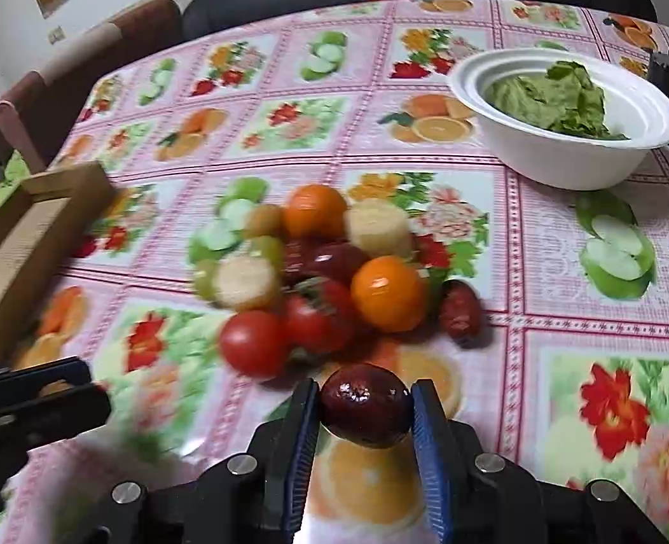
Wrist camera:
[request] Can you see whether the surface at (191,125) or the surface at (363,263) is farther from the camera?
[reply] surface at (191,125)
[request] What distance is there between the surface at (363,263) and the surface at (643,357)? Report lengths in mm. Just the number.
[reply] 144
[request] What's the depth to the surface at (439,0)? Report lengths in mm. Just the number.
[reply] 386
[request] Need to know how much deeper the surface at (79,235) is than the surface at (643,357). Report lengths in mm. Just the number.
[reply] 176
[request] How much distance separates the camera from the surface at (159,374)? Report lengths in mm. Just the number.
[reply] 196
[request] Report the depth value at the surface at (399,420). Report lengths in mm. Just the number.
[reply] 110
[request] How far are the surface at (399,420) and the surface at (439,0) from each other? Report lengths in mm. Just the number.
[reply] 482
